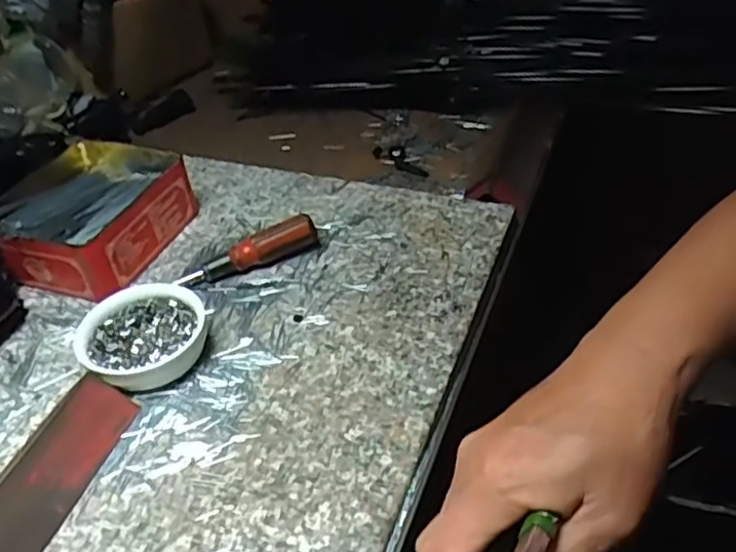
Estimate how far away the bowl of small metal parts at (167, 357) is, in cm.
40.8
